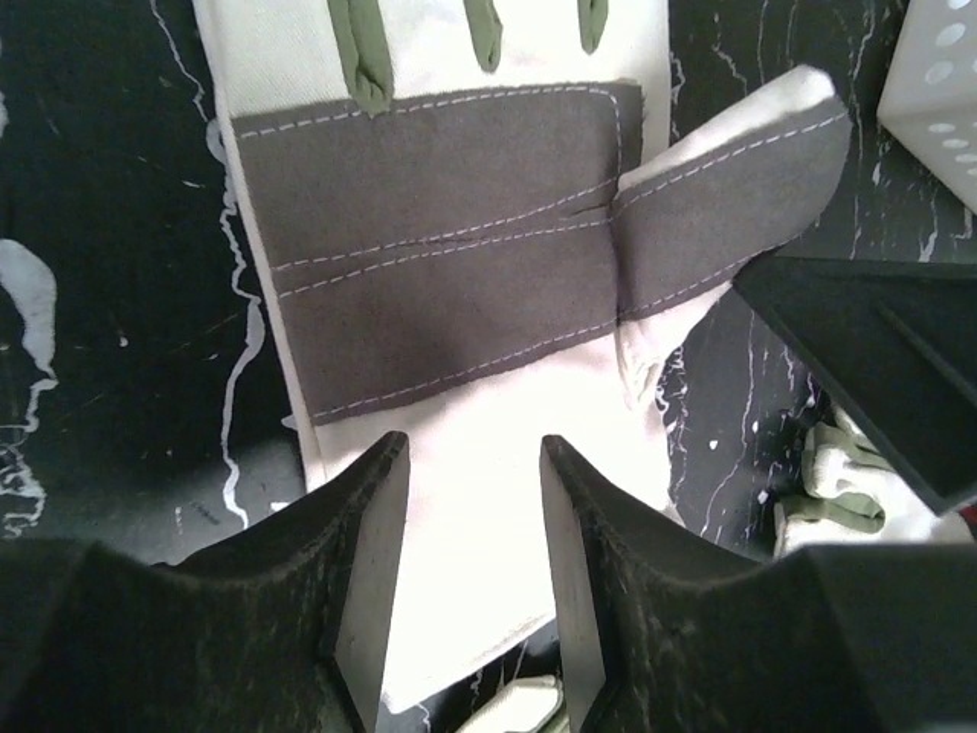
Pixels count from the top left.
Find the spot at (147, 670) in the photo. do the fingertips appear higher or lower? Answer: Higher
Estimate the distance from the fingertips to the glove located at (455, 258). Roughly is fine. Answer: 2 inches
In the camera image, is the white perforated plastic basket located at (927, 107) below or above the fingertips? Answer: Above
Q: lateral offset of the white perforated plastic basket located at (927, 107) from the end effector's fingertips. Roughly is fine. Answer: Right by 7 inches
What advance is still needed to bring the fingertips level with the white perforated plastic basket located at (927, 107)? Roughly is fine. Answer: 6 inches
